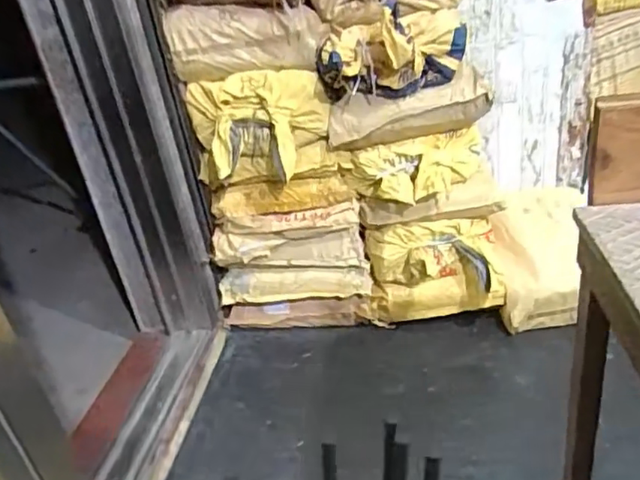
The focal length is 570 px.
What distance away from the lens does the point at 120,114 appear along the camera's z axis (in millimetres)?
1749

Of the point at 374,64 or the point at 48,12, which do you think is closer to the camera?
the point at 374,64

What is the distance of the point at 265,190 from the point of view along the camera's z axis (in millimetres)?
1675

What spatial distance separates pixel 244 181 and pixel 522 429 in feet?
3.35

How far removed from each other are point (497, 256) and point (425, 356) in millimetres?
404

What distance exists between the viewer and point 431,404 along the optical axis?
152.5 centimetres

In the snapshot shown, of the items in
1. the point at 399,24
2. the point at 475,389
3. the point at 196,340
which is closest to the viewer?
the point at 399,24

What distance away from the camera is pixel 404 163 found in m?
1.59

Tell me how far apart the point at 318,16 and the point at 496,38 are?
84.4 cm

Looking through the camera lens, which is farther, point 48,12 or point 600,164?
point 48,12

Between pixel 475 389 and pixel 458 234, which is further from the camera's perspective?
pixel 458 234

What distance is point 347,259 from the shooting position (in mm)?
1742

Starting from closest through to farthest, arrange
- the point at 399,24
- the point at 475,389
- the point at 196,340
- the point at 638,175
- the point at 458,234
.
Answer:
1. the point at 638,175
2. the point at 399,24
3. the point at 475,389
4. the point at 458,234
5. the point at 196,340

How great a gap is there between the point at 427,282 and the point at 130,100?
1029 mm

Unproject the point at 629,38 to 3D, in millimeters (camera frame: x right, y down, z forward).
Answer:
(1125, -730, 2019)

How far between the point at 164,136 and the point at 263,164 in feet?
1.06

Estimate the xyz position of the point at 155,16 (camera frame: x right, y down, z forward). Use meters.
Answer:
(-0.431, -0.591, 1.580)

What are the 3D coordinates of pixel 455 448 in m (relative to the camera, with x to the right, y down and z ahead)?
(0.331, 0.512, 1.341)

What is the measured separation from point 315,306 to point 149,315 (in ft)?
1.98

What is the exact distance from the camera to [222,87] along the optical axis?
5.208 ft

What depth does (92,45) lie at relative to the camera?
5.469ft

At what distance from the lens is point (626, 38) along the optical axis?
2024 millimetres

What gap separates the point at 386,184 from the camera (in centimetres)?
160.6
